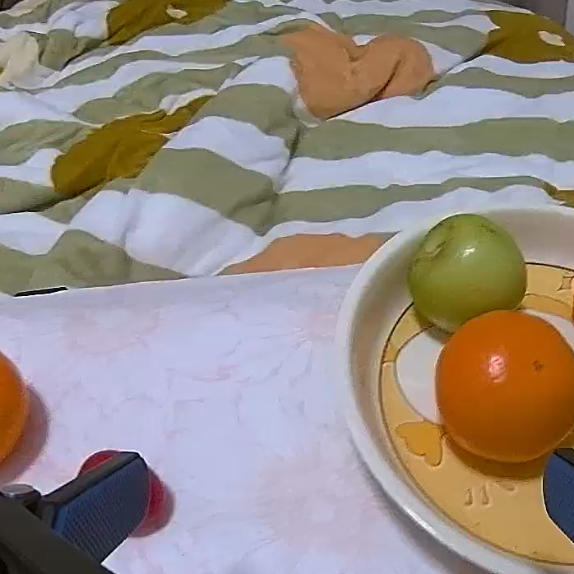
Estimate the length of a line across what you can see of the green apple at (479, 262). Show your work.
Actual size ≈ 5.1 cm
Endpoints: (409, 290), (518, 248)
Size in the image = √((518 − 409)² + (290 − 248)²) = 117 px
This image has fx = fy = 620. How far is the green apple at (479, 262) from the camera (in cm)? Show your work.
Depth = focal length × actual size / size in the image = 620 × 5.1 / 117 = 27.0 cm
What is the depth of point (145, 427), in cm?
25.2
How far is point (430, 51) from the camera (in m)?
0.840
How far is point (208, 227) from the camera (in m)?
0.574
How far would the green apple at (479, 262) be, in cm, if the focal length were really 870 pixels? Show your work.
Depth = focal length × actual size / size in the image = 870 × 5.1 / 117 = 37.9 cm
